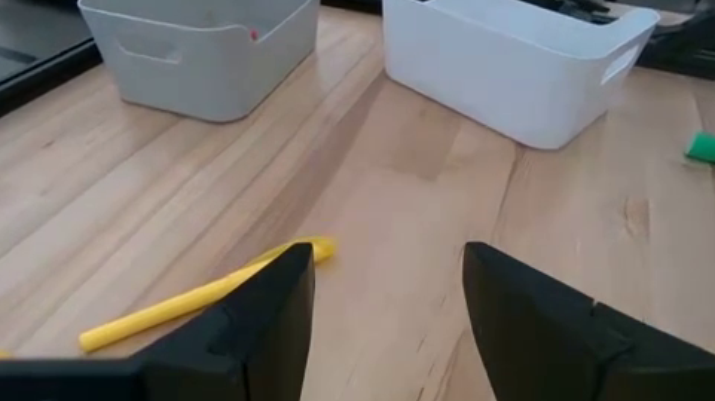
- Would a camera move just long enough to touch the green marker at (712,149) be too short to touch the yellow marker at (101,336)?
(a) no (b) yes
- (a) no
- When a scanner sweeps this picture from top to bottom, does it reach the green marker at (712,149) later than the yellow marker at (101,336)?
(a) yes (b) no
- (b) no
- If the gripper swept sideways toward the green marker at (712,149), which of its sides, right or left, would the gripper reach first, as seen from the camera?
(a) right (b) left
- (b) left
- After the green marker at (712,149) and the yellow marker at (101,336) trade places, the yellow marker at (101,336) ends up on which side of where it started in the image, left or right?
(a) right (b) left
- (a) right
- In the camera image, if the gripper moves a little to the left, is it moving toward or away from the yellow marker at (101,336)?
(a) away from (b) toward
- (b) toward
